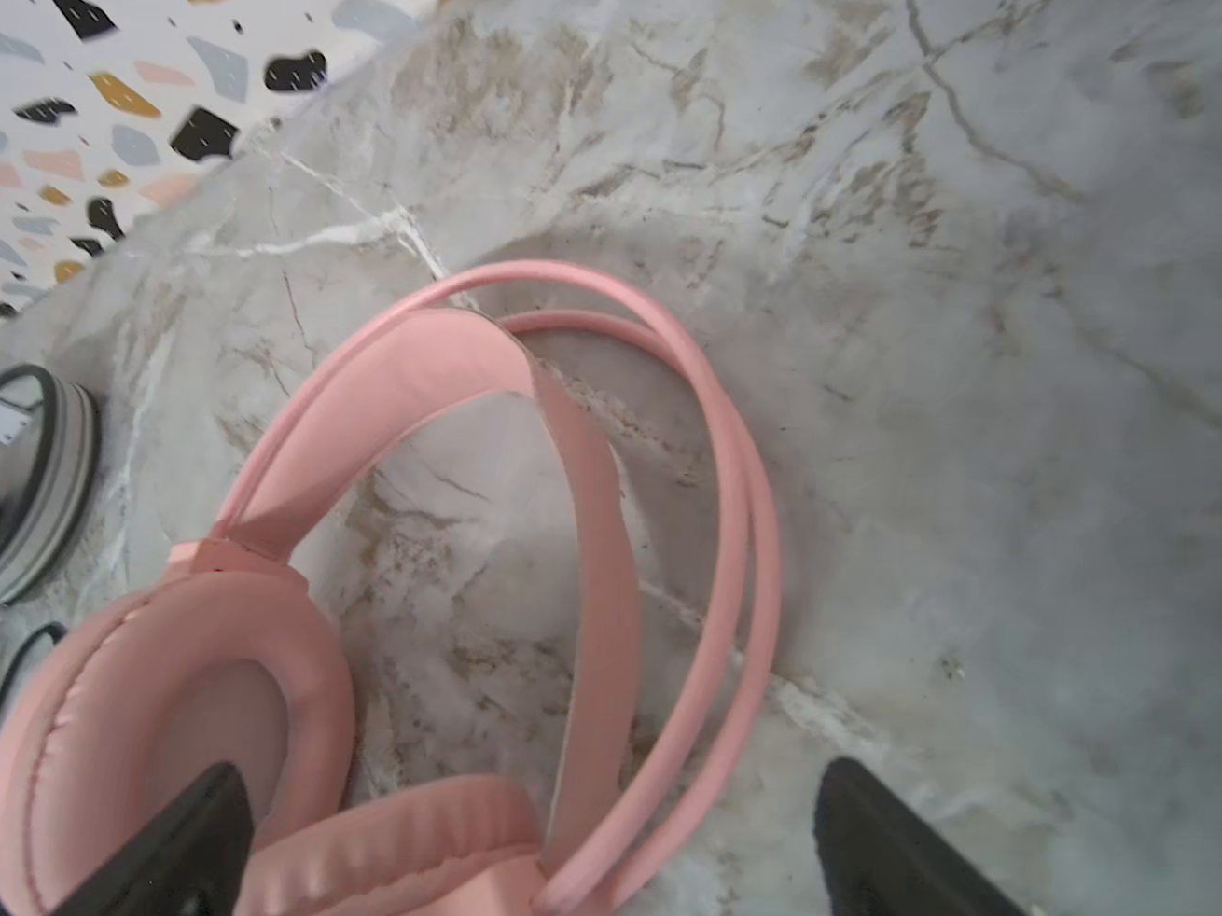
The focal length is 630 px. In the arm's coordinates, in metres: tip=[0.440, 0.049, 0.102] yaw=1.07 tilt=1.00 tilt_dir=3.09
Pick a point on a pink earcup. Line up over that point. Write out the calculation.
Pink earcup: pixel (194, 732)
Going straight down, the gripper lands at: (622, 775)
Gap right in the picture ≈ -0.132 m
Gap up in the picture ≈ 0.006 m
Picture right, in the arm's axes = (cos(yaw), sin(yaw)) = (cos(1.07), sin(1.07)) = (0.480, 0.877)
Picture up, in the arm's axes = (-sin(yaw), cos(yaw)) = (-0.877, 0.480)
Move = gap right × picture right + gap up × picture up = -0.132 × (0.480, 0.877) + 0.006 × (-0.877, 0.480) = (-0.069, -0.113) m
New position = tip + move = (0.440, 0.049) + (-0.069, -0.113) = (0.371, -0.064) m
Length of the move = √((-0.069)² + (-0.113)²) = 0.132 m
Lined up before the move (within 0.02 m)? 0.132 ≥ 0.02, so no
